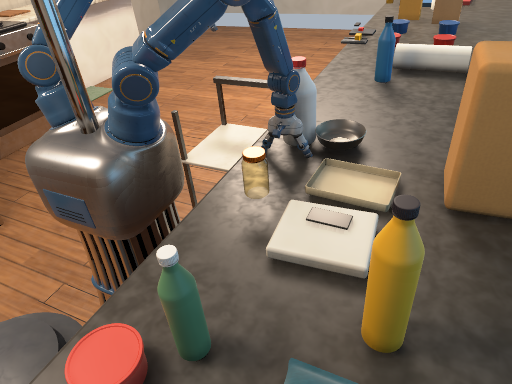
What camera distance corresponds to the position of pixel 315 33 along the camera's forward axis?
5.913m

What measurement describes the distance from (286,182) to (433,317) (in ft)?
1.722

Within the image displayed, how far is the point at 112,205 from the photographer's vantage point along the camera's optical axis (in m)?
1.015

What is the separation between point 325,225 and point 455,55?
1176 millimetres

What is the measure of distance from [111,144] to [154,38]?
0.303 metres

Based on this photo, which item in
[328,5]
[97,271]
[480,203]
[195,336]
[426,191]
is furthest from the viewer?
[328,5]

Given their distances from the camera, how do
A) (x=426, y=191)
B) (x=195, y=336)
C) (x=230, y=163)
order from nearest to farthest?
1. (x=195, y=336)
2. (x=426, y=191)
3. (x=230, y=163)

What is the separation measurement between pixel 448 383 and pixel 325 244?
0.333 meters

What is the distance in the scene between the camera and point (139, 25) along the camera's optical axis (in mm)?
6175

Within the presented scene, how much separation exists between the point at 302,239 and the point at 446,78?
3.931 ft

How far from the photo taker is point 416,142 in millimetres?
1217

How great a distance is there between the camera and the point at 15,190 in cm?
291.5

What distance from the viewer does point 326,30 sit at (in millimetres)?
6006

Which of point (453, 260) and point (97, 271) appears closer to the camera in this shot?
point (453, 260)

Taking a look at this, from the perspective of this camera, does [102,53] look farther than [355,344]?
Yes

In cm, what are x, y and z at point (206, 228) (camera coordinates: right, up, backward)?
(-12.4, -9.1, -95.9)

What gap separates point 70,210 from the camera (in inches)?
42.37

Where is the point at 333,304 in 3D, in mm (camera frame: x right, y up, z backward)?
(150, -218, -745)

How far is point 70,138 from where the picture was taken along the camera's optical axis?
3.475 feet

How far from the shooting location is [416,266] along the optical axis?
53.4 centimetres

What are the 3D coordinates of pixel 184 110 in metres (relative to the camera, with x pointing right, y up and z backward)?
(-0.726, 0.828, -3.897)

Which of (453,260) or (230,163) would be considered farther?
(230,163)

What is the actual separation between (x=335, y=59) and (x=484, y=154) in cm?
127.2
